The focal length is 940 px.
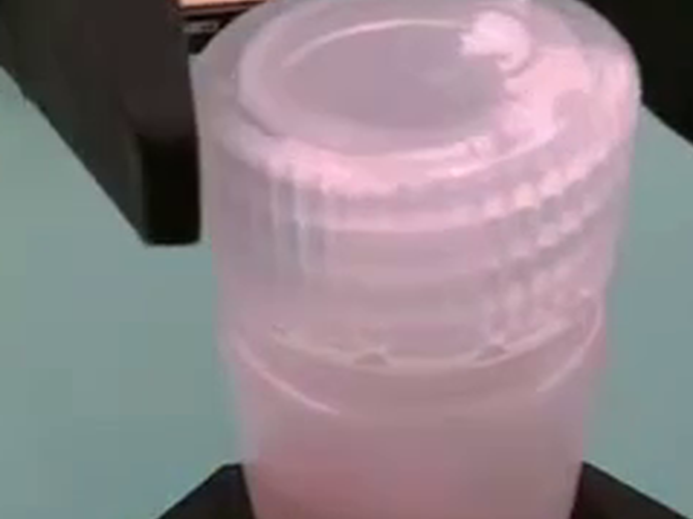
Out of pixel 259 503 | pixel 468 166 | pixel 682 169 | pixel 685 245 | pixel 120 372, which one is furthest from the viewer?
pixel 682 169

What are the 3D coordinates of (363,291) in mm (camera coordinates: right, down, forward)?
(1, 2, 66)

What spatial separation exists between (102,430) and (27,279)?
0.10m

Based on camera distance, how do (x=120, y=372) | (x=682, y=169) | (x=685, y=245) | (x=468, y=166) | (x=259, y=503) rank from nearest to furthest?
(x=468, y=166) → (x=259, y=503) → (x=120, y=372) → (x=685, y=245) → (x=682, y=169)

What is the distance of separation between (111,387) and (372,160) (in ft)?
0.83

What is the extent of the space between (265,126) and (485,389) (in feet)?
0.08

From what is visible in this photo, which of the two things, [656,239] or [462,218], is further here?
[656,239]

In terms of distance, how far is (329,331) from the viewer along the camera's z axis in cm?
6.8

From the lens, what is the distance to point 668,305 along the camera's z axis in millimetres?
332

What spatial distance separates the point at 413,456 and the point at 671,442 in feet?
0.73

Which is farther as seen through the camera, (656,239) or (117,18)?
(656,239)

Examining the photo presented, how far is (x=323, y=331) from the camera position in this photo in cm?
6.8

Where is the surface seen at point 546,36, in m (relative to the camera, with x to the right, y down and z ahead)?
(0.015, -0.017, 0.074)

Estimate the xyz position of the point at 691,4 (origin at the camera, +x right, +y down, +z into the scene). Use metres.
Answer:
(0.034, -0.025, 0.095)

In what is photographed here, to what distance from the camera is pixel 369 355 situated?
6.8cm

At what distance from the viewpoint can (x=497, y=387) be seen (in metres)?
0.07

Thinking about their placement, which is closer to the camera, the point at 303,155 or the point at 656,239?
the point at 303,155

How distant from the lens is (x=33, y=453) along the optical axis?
27.1cm

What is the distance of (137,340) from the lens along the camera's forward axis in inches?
12.51

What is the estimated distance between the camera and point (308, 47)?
0.07 m

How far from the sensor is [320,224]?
0.06 metres

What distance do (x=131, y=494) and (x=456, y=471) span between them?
0.660ft
